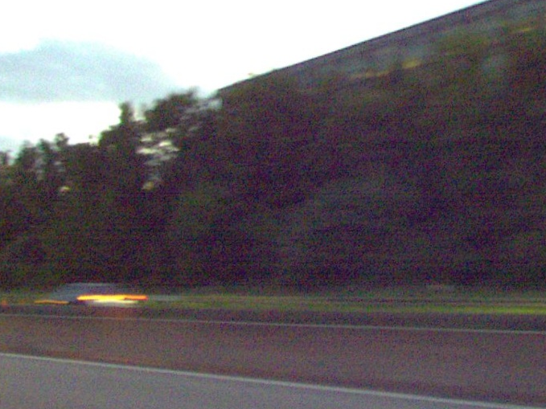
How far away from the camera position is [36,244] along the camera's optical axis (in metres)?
77.8

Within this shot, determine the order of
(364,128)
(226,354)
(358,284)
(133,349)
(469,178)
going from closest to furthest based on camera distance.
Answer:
(226,354) → (133,349) → (469,178) → (358,284) → (364,128)

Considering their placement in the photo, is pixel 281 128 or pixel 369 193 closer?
pixel 369 193

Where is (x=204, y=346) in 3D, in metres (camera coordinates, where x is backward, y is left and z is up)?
(-14.61, 1.24, -2.52)

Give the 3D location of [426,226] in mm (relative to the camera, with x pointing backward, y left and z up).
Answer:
(-45715, -8870, -1228)

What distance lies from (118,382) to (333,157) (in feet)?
140

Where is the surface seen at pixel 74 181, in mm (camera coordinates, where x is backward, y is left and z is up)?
(-67741, 16109, 1741)

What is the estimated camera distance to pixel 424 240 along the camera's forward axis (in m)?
43.1

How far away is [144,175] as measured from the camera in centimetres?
6291

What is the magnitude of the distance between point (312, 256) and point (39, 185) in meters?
39.5

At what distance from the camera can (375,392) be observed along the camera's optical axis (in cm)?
1094

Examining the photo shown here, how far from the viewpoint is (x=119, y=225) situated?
61.9 m

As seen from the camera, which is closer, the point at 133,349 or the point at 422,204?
the point at 133,349

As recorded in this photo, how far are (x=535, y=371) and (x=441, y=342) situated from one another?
1494 mm

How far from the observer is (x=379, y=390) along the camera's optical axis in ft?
36.5

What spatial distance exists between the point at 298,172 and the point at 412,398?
145 feet

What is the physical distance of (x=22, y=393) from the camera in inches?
459

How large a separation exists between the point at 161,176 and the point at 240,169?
9156 mm

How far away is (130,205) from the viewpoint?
65352 mm

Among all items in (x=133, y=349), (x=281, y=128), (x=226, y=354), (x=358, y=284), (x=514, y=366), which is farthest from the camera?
(x=281, y=128)

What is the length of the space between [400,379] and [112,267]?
5171 cm

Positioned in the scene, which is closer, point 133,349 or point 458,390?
point 458,390

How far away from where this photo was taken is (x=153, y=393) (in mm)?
11542
